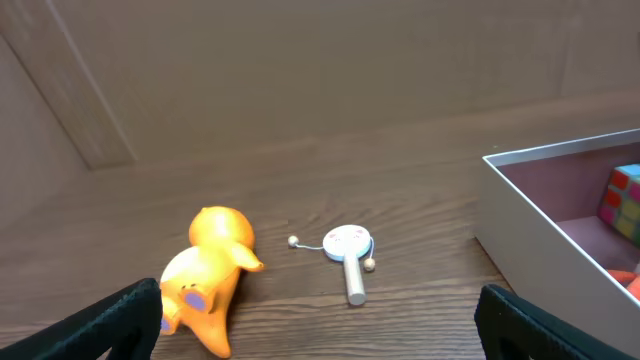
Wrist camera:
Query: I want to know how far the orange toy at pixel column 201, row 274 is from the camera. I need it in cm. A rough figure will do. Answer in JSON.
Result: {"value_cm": 25}
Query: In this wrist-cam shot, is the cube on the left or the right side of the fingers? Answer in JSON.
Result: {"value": "right"}
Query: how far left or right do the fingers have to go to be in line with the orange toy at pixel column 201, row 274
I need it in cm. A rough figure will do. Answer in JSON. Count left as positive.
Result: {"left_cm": 9}
